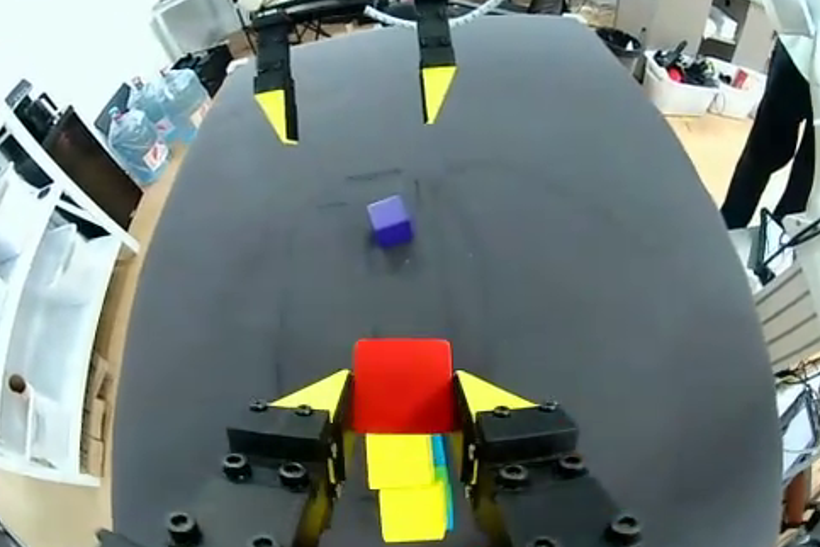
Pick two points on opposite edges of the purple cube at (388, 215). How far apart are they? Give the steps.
Real size ≈ 4.2 cm
Endpoints: (385, 199), (396, 245)
Size in pixels = √((396 - 385)² + (245 - 199)²) = 47 px
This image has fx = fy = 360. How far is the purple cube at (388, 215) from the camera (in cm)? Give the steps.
Depth = focal length × real size / size in pixels = 360 × 4.2 / 47 = 32.2 cm
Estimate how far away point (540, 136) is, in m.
0.372
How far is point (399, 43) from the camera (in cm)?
52.6
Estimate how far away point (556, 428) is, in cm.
6.6
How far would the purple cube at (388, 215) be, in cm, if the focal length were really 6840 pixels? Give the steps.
Depth = focal length × real size / size in pixels = 6840 × 4.2 / 47 = 611.2 cm
